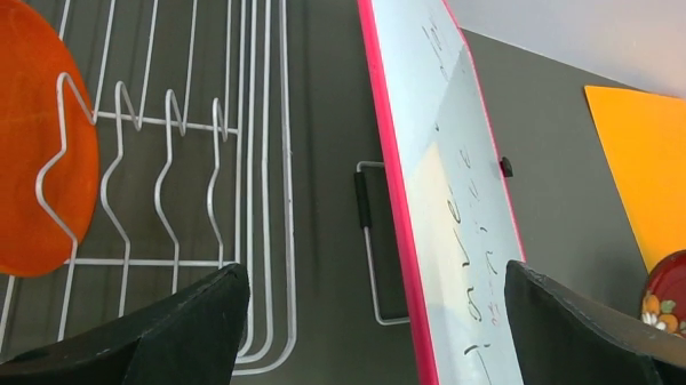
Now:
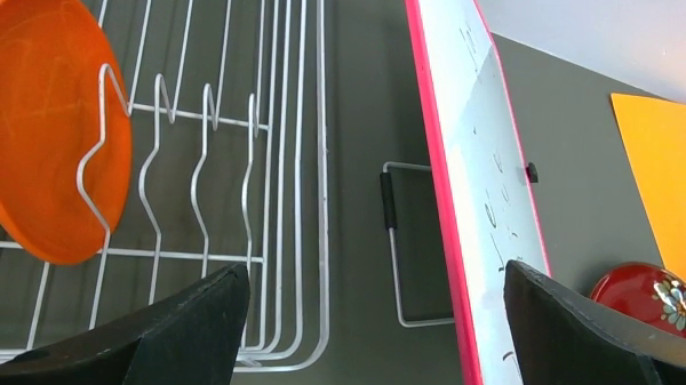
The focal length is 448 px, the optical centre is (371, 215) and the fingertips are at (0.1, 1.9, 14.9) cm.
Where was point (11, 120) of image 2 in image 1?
out of view
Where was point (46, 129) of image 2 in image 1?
[3, 141]
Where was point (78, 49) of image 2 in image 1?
[35, 60]
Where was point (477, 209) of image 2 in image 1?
[439, 205]
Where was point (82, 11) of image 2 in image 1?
[39, 22]
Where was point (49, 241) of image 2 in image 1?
[13, 254]
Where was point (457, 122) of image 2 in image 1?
[418, 119]
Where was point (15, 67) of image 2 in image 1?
out of view
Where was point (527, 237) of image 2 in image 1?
[498, 231]
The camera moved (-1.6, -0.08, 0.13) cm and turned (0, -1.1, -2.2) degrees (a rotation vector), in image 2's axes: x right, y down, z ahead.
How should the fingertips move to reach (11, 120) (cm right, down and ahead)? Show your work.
Match in image 1: out of view, so can't triangulate
Estimated depth ≈ 22.4 cm
Right of the camera ≈ -18.3 cm
Down from the camera ≈ -4.8 cm
From the fingertips = (right, down, depth) − fingertips = (-18.3, -4.8, 22.4) − (0.1, 1.9, 14.9) = (-18.4, -6.7, 7.5) cm
Between the fingers? no
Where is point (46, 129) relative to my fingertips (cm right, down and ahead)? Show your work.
Match in image 1: (3, 141)
Lens distortion: small
With the camera's turn undone = (3, 141) rotated by (0, 1.1, 2.2) degrees = (20, 128)
Shift in x = 20 − 46 = -26 px
Pixels from centre = 20 − 371 = -351 px
Depth = (focal length × move right − pixels from centre × move ahead) / shift = (448 × (-1.6) − (-351) × 0.13) / (-26) = (-716.8 − (-45.63)) / (-26) = -671.17 / (-26) = 25.8 cm
Right of the camera ≈ -19.0 cm
Down from the camera ≈ -5.0 cm
From the fingertips = (right, down, depth) − fingertips = (-19.0, -5.0, 25.8) − (0.1, 1.9, 14.9) = (-19.1, -6.9, 10.9) cm
Between the fingers? no
